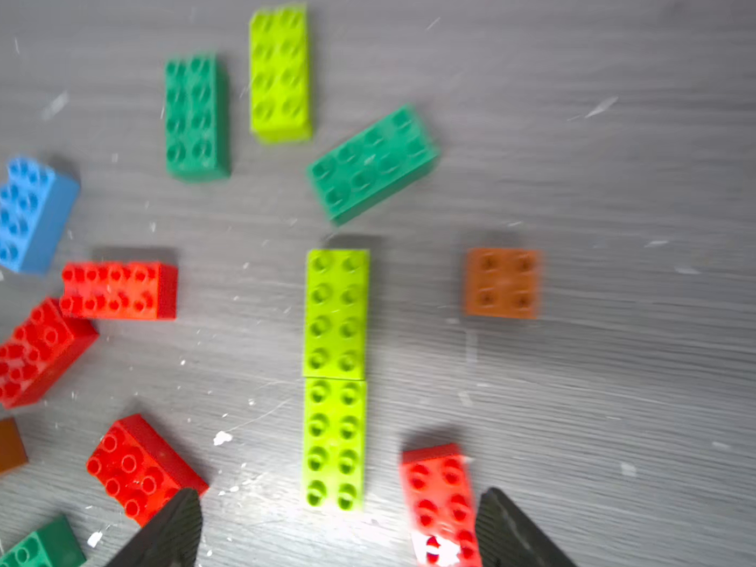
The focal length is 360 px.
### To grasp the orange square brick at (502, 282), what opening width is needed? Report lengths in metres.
0.034 m.

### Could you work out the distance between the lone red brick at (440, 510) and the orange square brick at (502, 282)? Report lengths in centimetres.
10.8 cm.

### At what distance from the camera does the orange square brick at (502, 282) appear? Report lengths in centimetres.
17.6 cm.

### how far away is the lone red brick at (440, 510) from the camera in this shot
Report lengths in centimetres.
17.7 cm.

